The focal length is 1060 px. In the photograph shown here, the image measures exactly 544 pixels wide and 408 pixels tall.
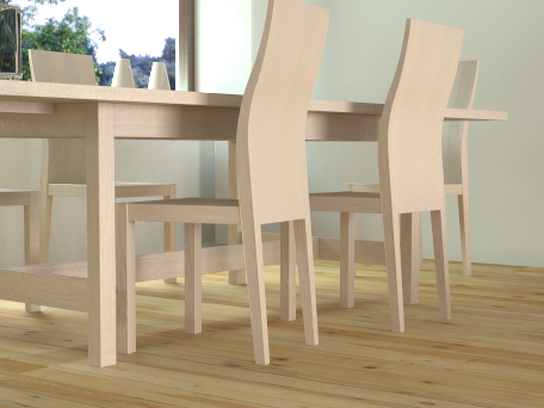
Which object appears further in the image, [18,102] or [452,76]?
[452,76]

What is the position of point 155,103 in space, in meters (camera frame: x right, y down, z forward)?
(-0.31, -0.27, 2.92)

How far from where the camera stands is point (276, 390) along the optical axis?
8.62 ft

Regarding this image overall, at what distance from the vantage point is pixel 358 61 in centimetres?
595

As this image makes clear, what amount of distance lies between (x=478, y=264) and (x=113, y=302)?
291 cm

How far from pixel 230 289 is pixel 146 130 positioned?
1.60 meters

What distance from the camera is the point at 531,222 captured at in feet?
17.4

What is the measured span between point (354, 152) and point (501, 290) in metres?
1.76

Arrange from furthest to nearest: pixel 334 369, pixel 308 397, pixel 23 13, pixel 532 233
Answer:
pixel 23 13 > pixel 532 233 > pixel 334 369 > pixel 308 397

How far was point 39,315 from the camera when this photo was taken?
383cm

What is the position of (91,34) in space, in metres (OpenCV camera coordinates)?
(-1.01, -0.96, 6.11)

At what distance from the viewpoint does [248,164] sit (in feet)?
9.60

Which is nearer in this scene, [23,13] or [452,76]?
[452,76]

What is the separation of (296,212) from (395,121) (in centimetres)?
53

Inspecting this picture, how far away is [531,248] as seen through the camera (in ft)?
17.5

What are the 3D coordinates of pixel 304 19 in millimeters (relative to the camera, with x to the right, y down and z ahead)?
(95, -527, 3039)

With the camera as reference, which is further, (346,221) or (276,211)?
(346,221)

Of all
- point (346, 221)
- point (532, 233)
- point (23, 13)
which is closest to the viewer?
point (346, 221)

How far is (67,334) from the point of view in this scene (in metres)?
3.44

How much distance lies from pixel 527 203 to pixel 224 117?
254cm

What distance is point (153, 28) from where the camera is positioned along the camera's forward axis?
6.48 m

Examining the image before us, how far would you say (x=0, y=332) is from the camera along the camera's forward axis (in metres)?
3.50

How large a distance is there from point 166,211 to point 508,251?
2.82m
